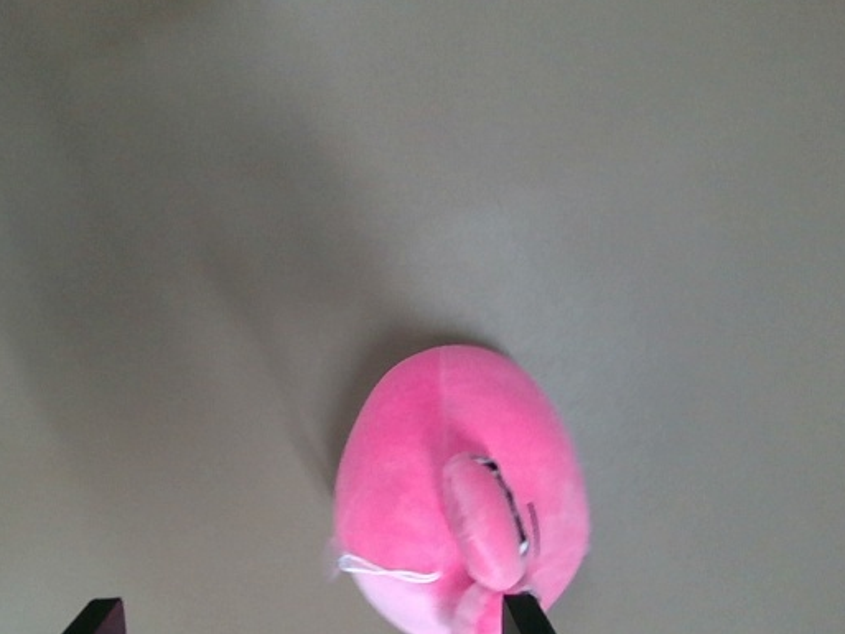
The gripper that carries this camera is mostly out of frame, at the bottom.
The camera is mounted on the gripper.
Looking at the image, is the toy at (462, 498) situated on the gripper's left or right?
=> right
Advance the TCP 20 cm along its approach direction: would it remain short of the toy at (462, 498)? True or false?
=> false
